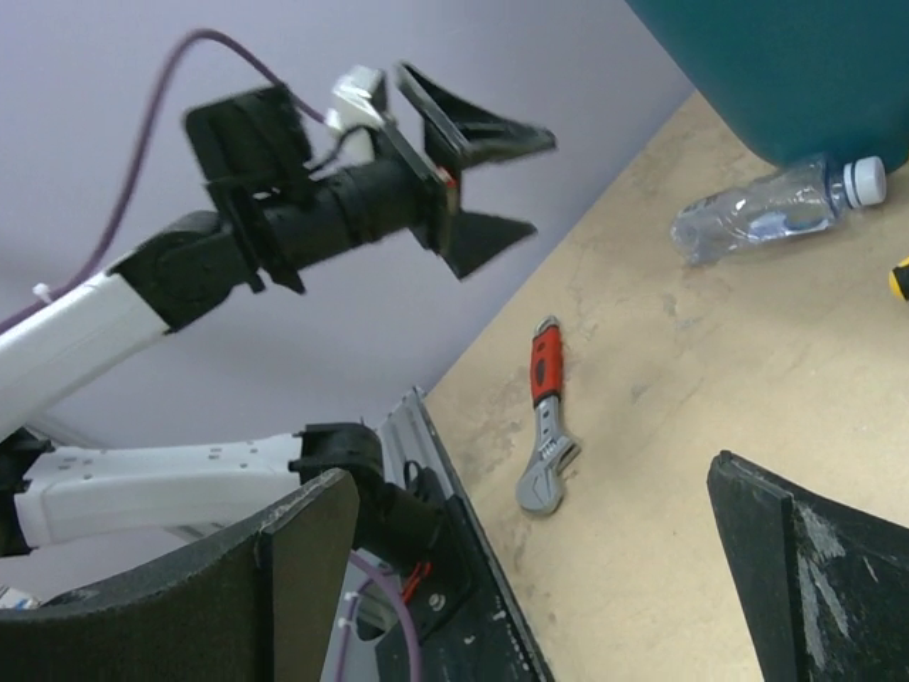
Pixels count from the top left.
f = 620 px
Prompt: Determine the physical width of the bottle. (Unit: m)
Response: 0.050 m wide.

Prompt: What is the depth value of the bottle? (Unit: m)
Response: Estimated at 0.460 m.

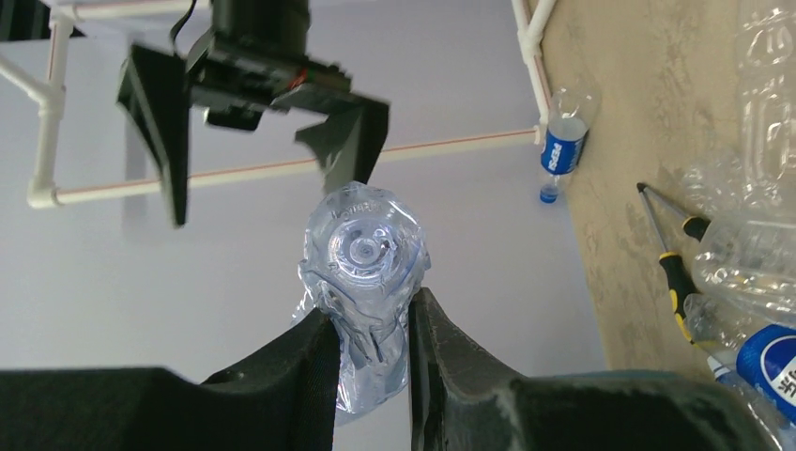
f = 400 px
Prompt: What is the depth value of the bottle at x=575, y=102? (Unit: m)
Response: Estimated at 0.585 m.

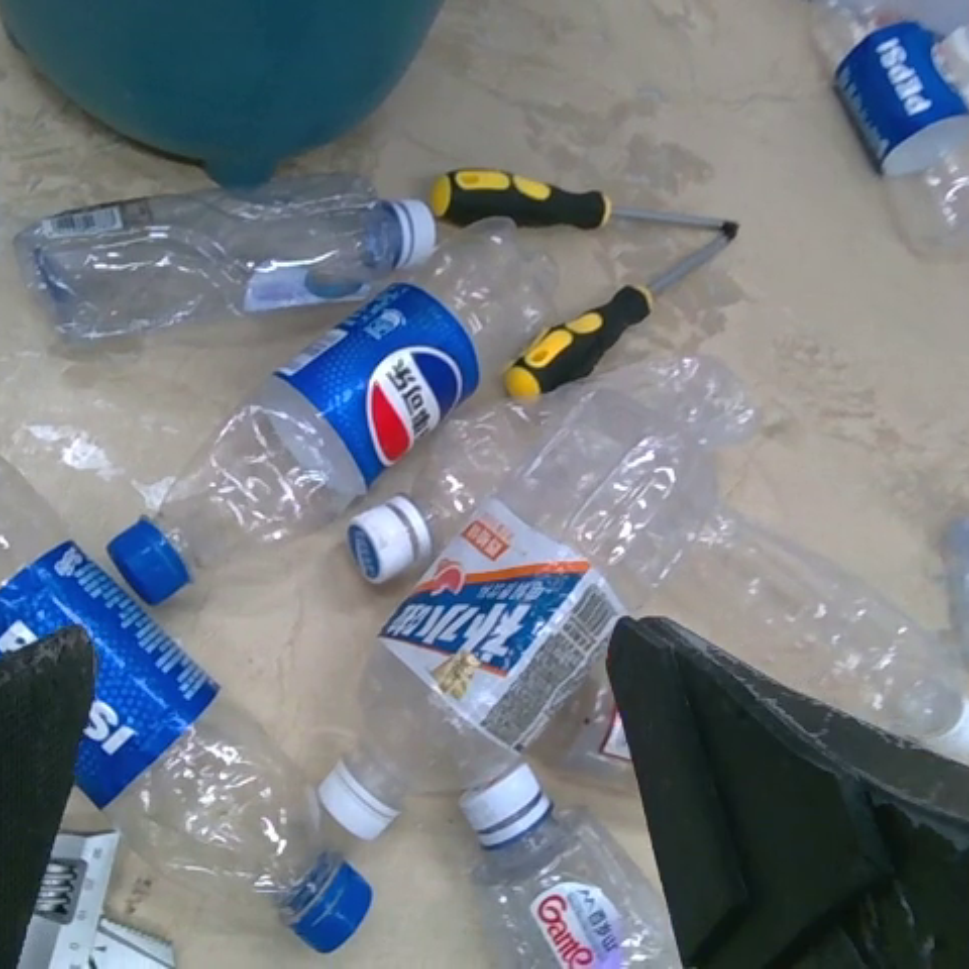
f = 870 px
Prompt: What is the depth value of the white cap at x=386, y=529? (Unit: m)
Response: Estimated at 0.351 m.

